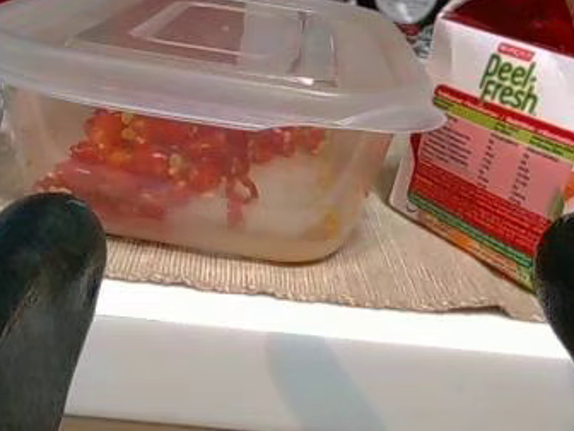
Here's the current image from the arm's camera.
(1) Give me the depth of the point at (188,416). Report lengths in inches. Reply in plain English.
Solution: From the viewpoint of this photo, the point at (188,416) is 7.9 in away.
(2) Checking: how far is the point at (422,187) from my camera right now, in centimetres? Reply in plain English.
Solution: From the viewpoint of this photo, the point at (422,187) is 24.1 cm away.
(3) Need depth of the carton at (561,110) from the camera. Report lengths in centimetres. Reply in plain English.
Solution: The carton at (561,110) lies at roughly 20.4 cm from the camera.
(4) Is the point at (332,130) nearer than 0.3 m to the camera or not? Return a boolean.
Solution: True
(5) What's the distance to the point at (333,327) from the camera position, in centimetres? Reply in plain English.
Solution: The camera sees the point at (333,327) at a depth of 19.3 cm.
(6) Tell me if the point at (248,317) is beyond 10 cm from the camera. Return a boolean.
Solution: True
